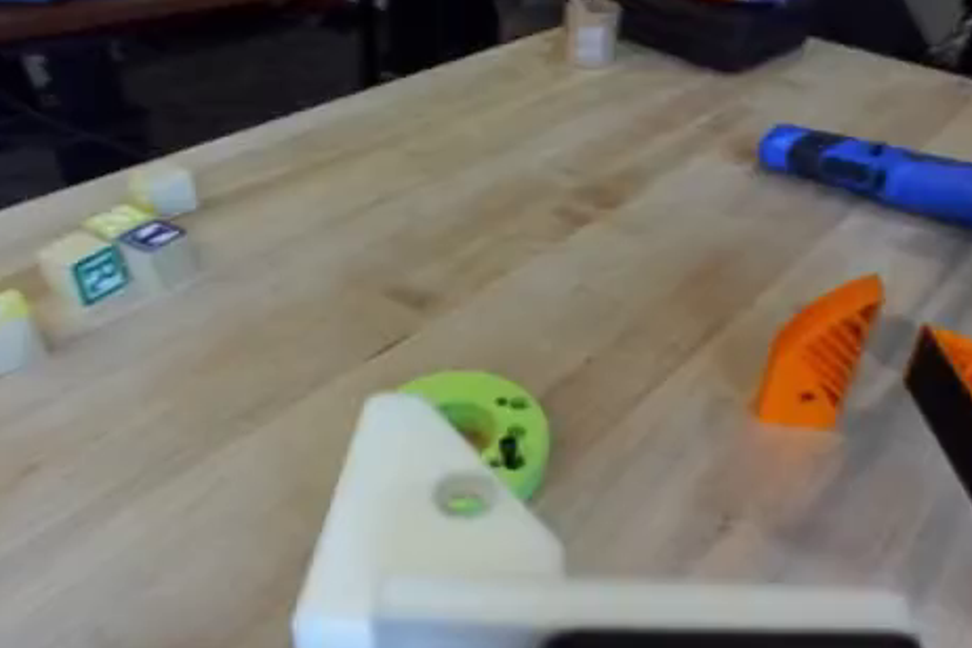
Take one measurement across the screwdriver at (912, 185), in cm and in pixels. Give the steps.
Actual size ≈ 4.3 cm
Edges: (907, 212), (919, 154)
Size in the image = √((919 − 907)² + (212 − 154)²) = 59 px
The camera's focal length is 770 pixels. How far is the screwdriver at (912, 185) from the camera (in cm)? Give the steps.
Distance = focal length × actual size ÷ size in the image = 770 × 4.3 ÷ 59 = 56.1 cm
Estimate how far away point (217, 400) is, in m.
0.399
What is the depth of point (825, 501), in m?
0.365
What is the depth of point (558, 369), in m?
0.431
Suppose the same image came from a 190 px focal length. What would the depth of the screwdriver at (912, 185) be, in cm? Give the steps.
Distance = focal length × actual size ÷ size in the image = 190 × 4.3 ÷ 59 = 13.8 cm
